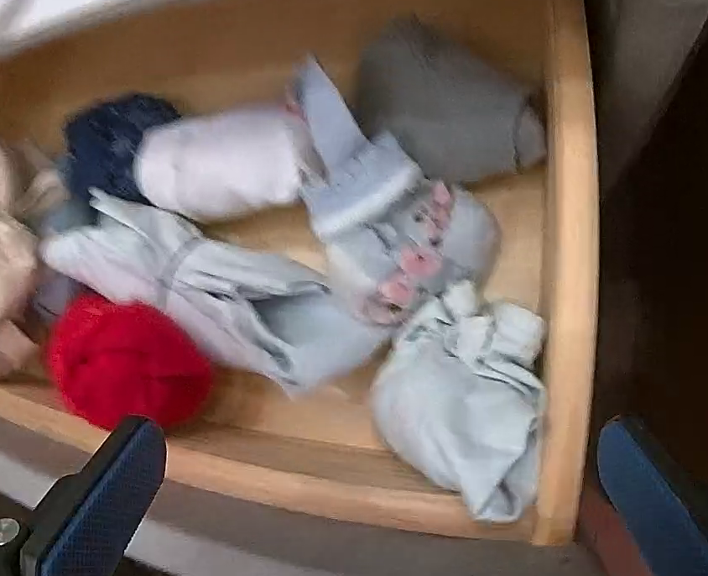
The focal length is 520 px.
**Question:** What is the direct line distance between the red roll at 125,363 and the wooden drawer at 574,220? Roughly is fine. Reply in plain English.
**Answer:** The real-world distance between the red roll at 125,363 and the wooden drawer at 574,220 is approximately 214 mm.

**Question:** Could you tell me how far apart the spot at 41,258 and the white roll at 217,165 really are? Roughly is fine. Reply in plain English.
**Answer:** Measured point to point, the spot at 41,258 and the white roll at 217,165 are 137 mm apart.

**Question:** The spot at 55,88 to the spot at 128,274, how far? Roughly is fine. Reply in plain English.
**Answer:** The segment joining the spot at 55,88 and the spot at 128,274 has a length of 236 mm.

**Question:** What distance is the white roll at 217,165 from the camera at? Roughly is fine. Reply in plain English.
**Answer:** The white roll at 217,165 appears at a camera distance of 245 mm.

